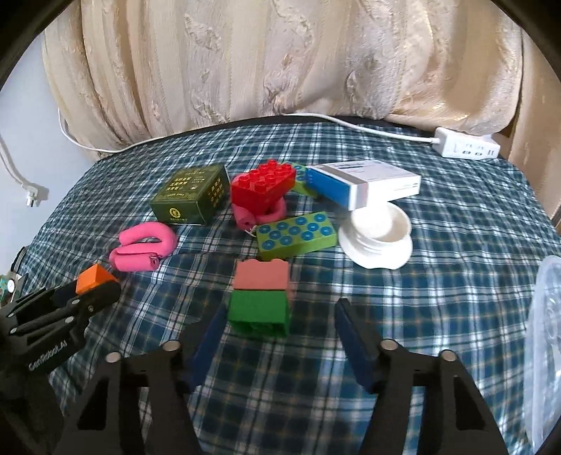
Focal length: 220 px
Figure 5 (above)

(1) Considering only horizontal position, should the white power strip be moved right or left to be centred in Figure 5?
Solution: left
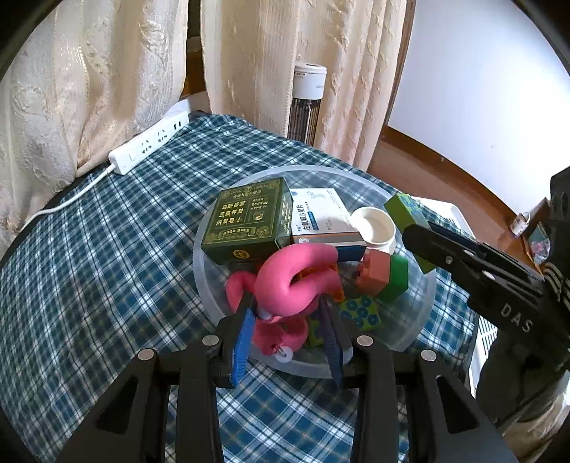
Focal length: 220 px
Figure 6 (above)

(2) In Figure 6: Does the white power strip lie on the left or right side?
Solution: left
